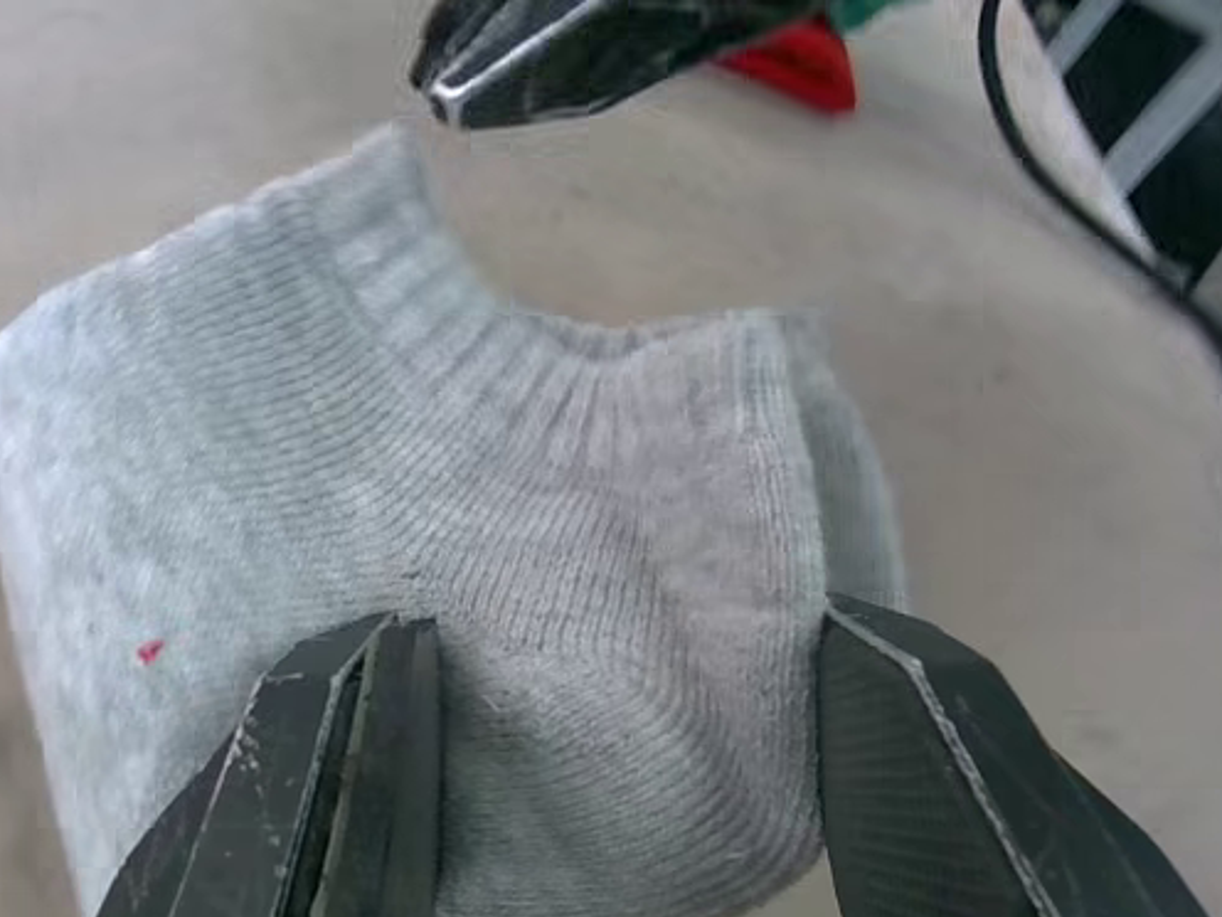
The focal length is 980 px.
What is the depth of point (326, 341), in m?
0.118
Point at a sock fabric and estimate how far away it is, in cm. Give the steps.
Position in the image: (272, 430)
Endpoints: (49, 777), (840, 393)
Size in the image = √((840 - 49)² + (777 - 393)²) = 879 px
Physical size ≈ 9.4 cm
Depth = focal length × physical size / size in the image = 980 × 9.4 / 879 = 10.5 cm
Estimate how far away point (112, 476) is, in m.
0.103
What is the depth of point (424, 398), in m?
0.118
